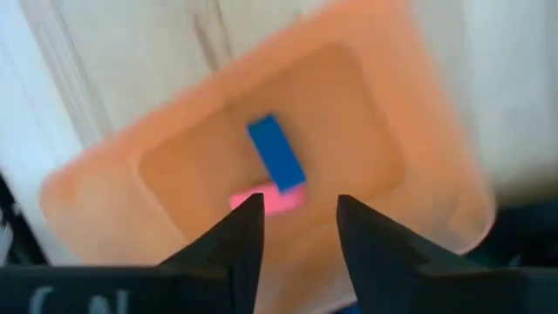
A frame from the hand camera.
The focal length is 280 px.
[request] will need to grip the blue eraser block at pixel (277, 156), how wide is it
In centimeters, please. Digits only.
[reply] 1.9
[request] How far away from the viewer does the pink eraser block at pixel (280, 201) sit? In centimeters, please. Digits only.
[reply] 19.7
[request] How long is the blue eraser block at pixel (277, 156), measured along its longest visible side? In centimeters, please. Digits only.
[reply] 4.8
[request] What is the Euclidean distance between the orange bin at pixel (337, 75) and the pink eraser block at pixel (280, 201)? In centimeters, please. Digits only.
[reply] 9.2
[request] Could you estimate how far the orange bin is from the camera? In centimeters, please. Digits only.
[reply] 17.2
